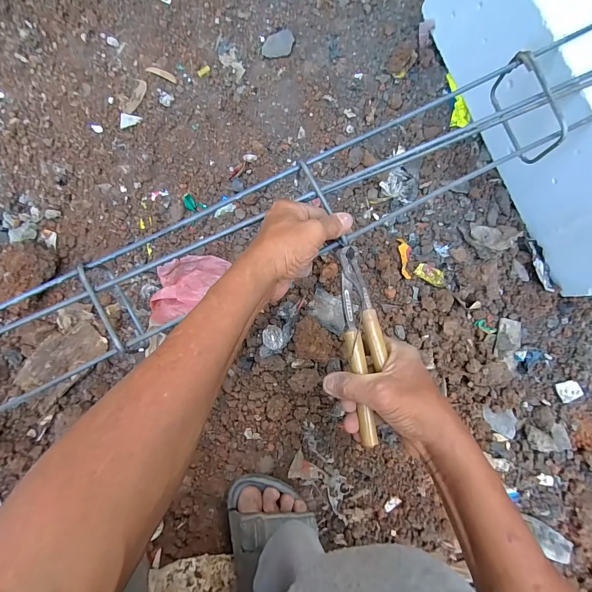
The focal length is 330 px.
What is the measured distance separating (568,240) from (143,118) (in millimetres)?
772

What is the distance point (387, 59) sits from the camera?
0.632m

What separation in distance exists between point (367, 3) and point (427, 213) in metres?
0.434

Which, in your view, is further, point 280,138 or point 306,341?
point 280,138

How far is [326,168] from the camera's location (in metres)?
0.625

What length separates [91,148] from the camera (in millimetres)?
612

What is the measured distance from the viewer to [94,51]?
2.081 ft

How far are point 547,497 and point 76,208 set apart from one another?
3.209ft

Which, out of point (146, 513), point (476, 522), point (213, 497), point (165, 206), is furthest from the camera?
point (165, 206)

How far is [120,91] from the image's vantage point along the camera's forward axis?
0.621m

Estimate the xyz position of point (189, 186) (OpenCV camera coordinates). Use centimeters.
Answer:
(-19.9, -20.4, 61.8)

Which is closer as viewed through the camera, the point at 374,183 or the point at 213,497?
the point at 213,497

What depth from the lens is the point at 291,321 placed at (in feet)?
1.837

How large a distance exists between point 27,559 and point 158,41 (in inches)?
31.21

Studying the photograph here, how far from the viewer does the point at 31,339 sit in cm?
56.9

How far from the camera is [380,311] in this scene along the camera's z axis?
22.41 inches

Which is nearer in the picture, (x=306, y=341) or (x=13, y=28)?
(x=306, y=341)

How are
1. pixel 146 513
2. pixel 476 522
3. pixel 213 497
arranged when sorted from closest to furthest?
pixel 146 513
pixel 476 522
pixel 213 497

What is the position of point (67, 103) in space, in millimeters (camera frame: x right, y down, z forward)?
(-427, -361, 617)

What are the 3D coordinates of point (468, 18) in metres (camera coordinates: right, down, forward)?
(0.280, -0.449, 0.535)

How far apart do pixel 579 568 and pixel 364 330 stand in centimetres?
63.7

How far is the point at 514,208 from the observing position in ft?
2.010
